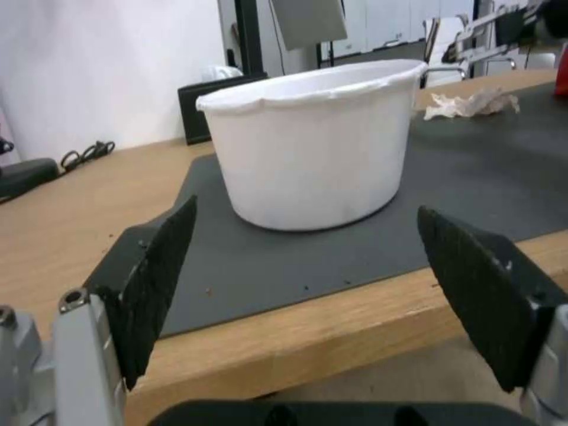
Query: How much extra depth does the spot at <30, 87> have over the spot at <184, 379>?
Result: 513 mm
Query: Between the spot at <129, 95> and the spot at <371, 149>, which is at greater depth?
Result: the spot at <129, 95>
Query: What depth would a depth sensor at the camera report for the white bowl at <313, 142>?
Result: 217 mm
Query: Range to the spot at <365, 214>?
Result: 264 mm
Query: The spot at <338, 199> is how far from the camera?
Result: 244 mm
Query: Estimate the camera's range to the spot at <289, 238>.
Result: 260 mm
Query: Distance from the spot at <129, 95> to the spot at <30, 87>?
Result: 224 mm
